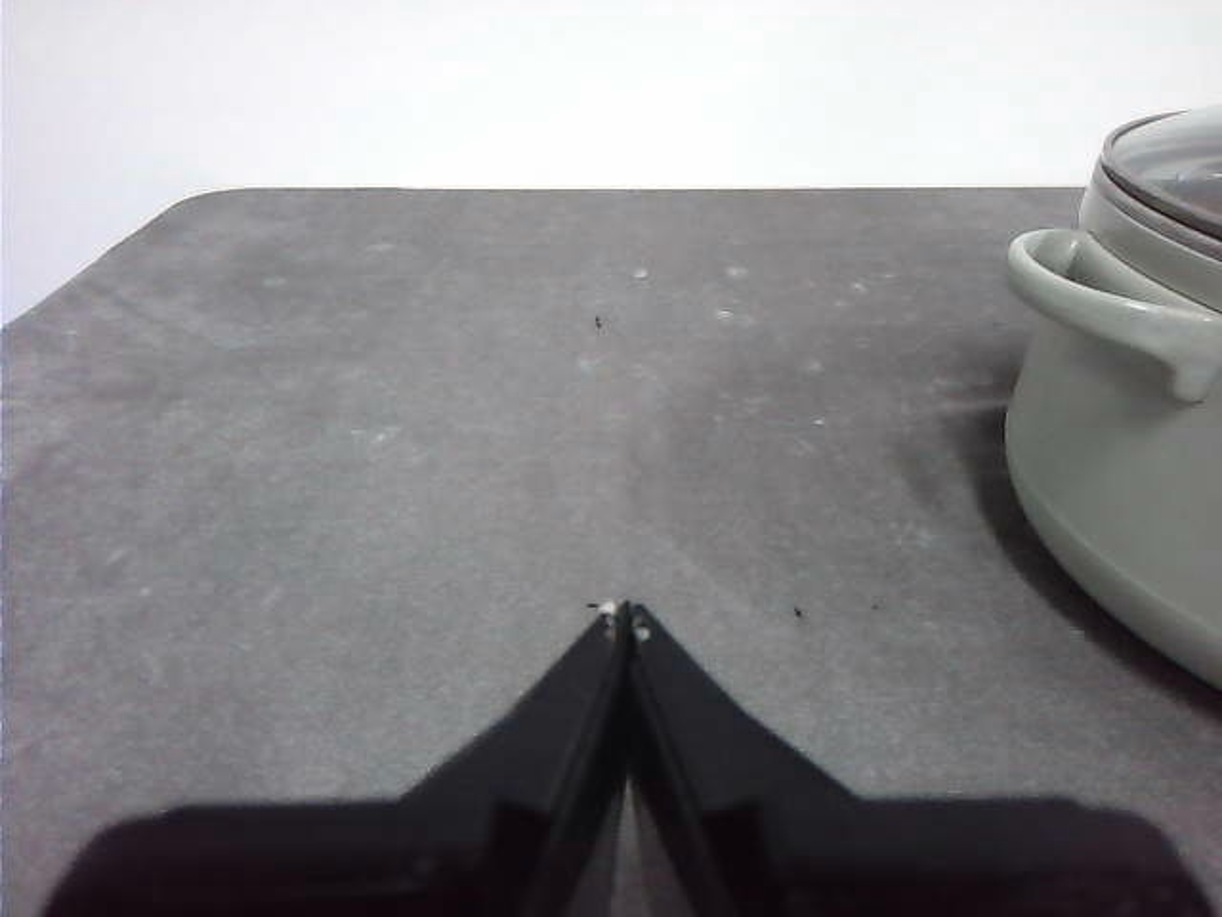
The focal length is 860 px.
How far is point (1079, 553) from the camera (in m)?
0.284
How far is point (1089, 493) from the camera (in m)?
0.277
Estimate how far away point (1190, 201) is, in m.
0.239
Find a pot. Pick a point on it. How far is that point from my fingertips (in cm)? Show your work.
Where the fingertips would meet: at (624, 634), depth ~ 13.3 cm
Pot: at (1127, 461), depth ~ 26.0 cm
Ahead = object depth - fingertip depth = 26.0 - 13.3 = 12.7 cm
Right of the fingertips ~ 15.0 cm
Down from the fingertips ~ -2.6 cm
Total distance = sqrt(ahead**2 + right**2 + down**2) = sqrt(12.7**2 + 15.0**2 + (-2.6)**2) = 19.8 cm
